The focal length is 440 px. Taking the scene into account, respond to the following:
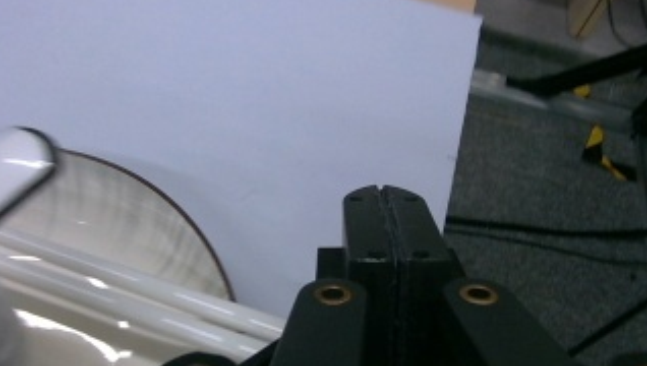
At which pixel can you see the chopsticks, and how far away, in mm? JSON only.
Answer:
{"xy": [114, 289], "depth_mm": 128}

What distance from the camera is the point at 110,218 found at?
161 millimetres

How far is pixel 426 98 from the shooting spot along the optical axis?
0.757 feet

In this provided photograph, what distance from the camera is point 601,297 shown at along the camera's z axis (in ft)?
2.917

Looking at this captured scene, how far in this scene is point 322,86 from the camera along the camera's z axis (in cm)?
23.1

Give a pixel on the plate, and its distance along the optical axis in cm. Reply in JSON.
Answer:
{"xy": [145, 218], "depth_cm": 15.9}

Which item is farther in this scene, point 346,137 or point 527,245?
point 527,245

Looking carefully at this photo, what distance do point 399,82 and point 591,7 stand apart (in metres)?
1.281

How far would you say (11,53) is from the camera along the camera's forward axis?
23.1cm

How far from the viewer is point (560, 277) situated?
2.981 ft

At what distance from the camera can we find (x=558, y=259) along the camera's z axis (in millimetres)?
933

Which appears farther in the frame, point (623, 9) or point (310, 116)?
point (623, 9)

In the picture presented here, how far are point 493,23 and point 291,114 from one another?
1329 millimetres

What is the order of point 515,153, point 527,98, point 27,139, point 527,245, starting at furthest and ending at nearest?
point 527,98 > point 515,153 > point 527,245 > point 27,139

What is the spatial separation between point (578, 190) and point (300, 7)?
100.7 cm

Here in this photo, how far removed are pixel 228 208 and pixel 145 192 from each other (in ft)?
0.122

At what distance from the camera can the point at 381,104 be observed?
22.6 cm

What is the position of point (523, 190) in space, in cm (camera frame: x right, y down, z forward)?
(47.7, 1.7, 103.0)

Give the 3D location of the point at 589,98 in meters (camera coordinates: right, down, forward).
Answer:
(0.750, -0.239, 1.217)
